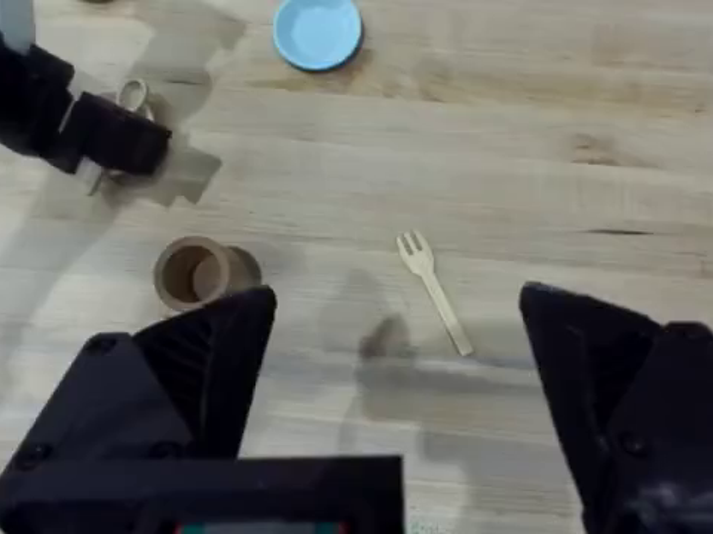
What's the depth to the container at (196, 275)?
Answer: Somewhere near 444mm.
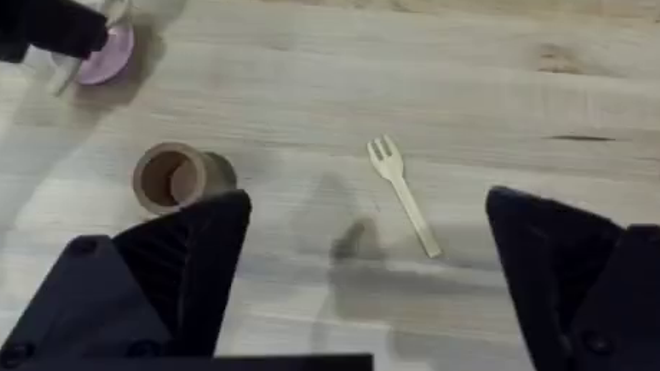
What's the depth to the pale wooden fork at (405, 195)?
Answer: Somewhere near 447mm.
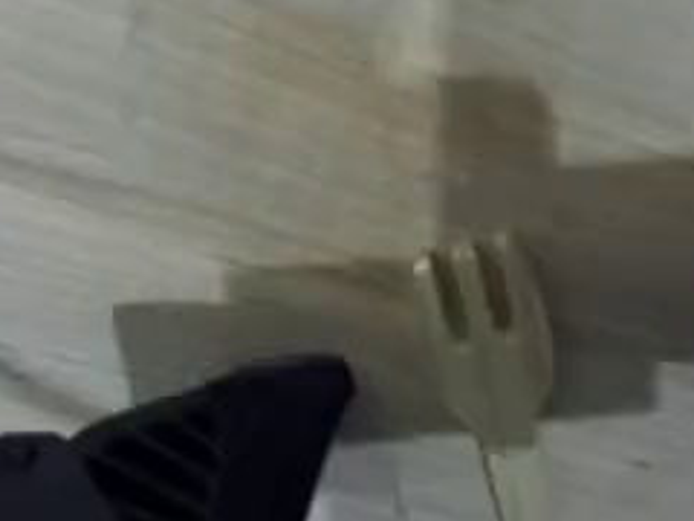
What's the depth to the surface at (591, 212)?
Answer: Somewhere near 190mm.
